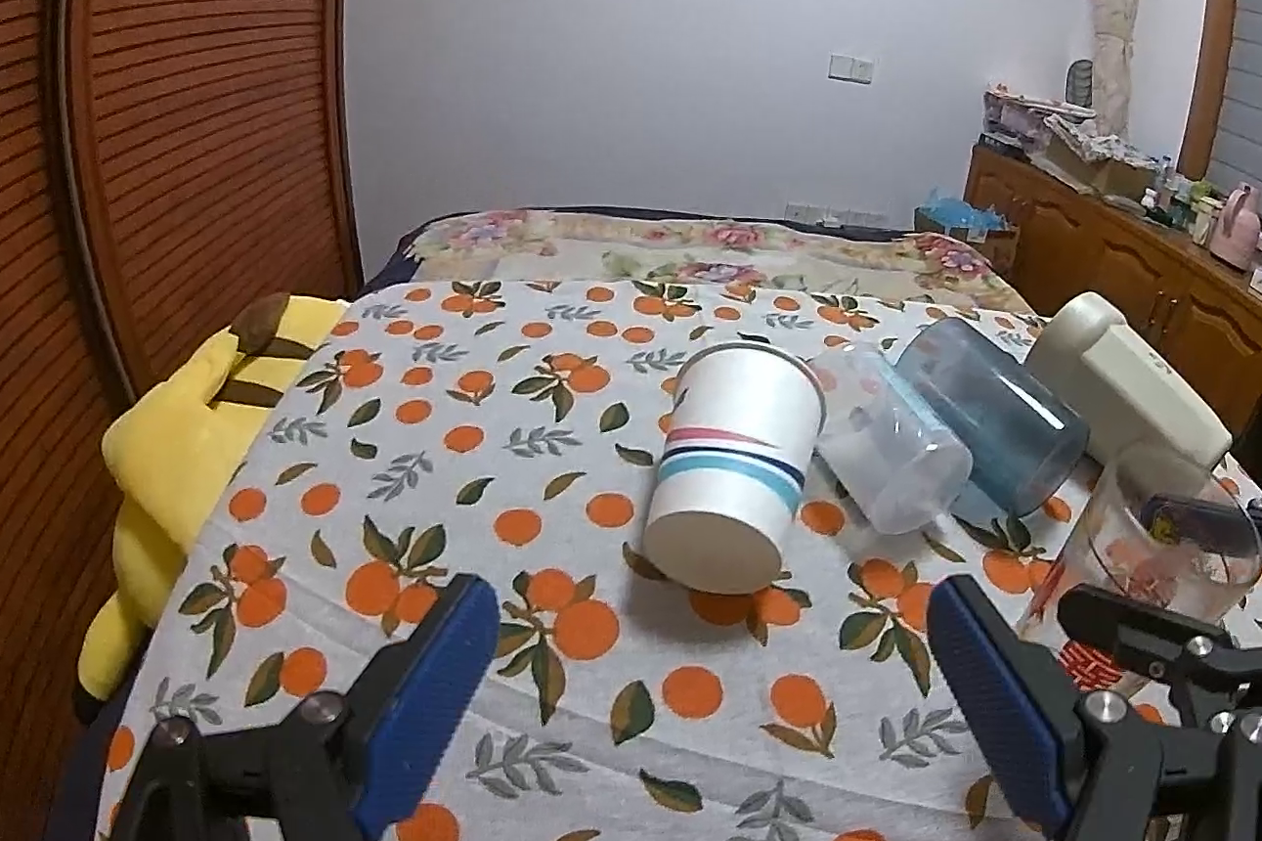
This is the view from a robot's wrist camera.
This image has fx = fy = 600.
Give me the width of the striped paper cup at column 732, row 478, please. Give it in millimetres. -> Close to 56 millimetres.
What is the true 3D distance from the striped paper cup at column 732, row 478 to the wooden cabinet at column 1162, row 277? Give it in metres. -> Roughly 1.692 metres in a straight line.
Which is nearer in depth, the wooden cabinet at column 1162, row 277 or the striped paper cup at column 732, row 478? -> It's the striped paper cup.
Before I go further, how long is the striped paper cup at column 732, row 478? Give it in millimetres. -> I make the striped paper cup at column 732, row 478 about 106 millimetres.
